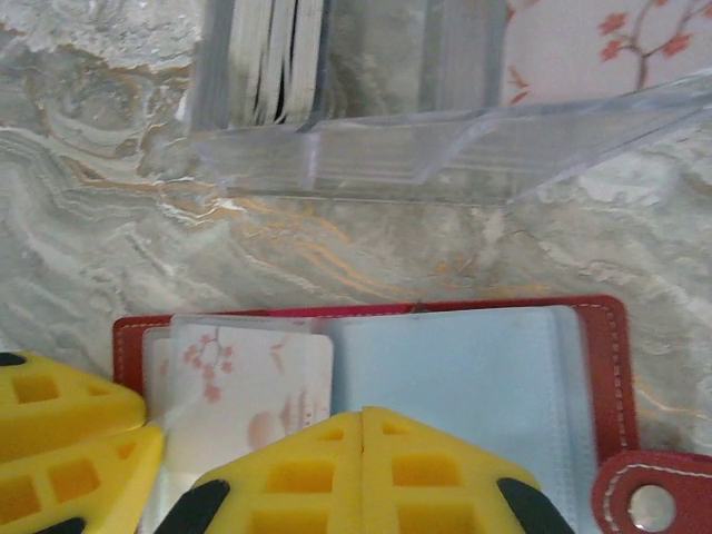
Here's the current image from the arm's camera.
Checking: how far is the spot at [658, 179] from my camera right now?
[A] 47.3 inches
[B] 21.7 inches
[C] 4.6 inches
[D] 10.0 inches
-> [C] 4.6 inches
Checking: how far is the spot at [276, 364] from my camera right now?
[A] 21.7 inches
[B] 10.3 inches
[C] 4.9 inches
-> [C] 4.9 inches
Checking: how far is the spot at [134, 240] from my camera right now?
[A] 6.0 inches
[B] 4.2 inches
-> [A] 6.0 inches
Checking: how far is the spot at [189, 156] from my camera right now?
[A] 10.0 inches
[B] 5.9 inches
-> [B] 5.9 inches
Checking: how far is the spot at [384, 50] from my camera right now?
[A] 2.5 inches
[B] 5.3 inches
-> [B] 5.3 inches
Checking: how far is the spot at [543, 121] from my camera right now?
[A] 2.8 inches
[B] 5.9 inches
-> [A] 2.8 inches
